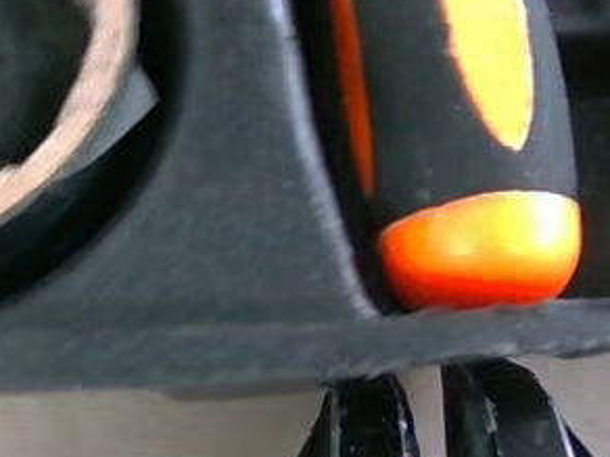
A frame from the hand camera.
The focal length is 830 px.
Input: does the camera sit more than 5.1 inches from the screwdriver handle at [466, 59]
(yes/no)
Output: No.
Input: Distance of the surface at [326, 209] from the lens?
Output: About 3.6 inches.
Input: what is distance of the surface at [335, 307] to the camera
Output: About 3.3 inches.
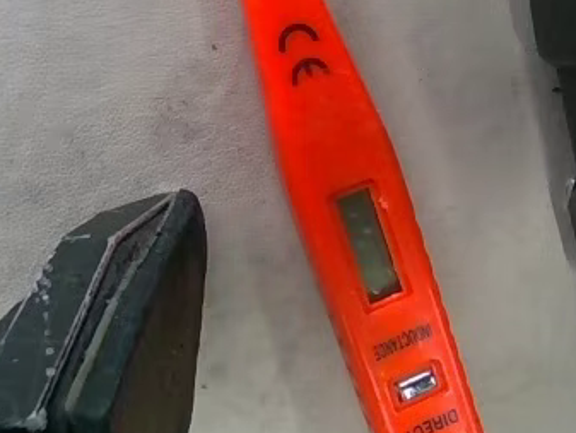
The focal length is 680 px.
Input: does the camera sit more than 2.7 inches from the small orange tester screwdriver at [337, 153]
(yes/no)
Output: Yes.
Input: Distance of the surface at [240, 284] from the lens?
Output: About 4.3 inches.
Input: what is distance of the surface at [482, 372] to the camera
Output: About 5.0 inches.
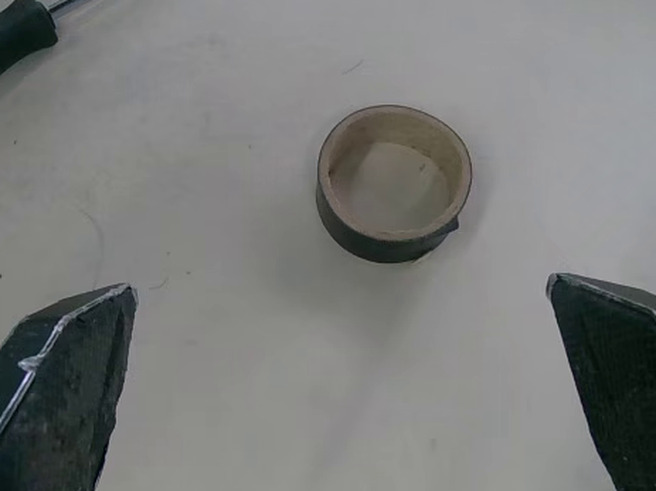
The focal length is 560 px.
Input: does the camera sit more than 1.5 inches from the surface at [99, 307]
(yes/no)
Output: Yes.
Input: Distance of the tape roll at [393, 186] from the lens?
Output: About 7.5 inches.
Input: what is distance of the surface at [132, 261] to the camera
Output: About 6.9 inches.
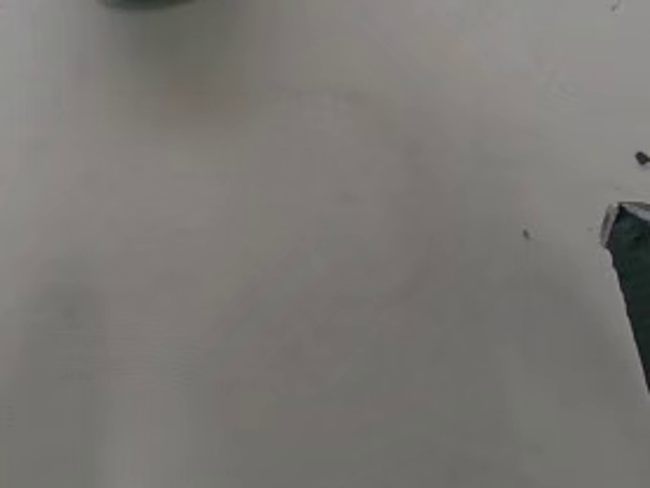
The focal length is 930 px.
Input: does the camera sit more than 2.7 inches from the surface at [634, 179]
(yes/no)
Output: Yes.
Input: Distance of the surface at [606, 48] from the lens?
Output: About 6.0 inches.
Input: what is distance of the surface at [134, 36] to the camera
Output: About 5.9 inches.
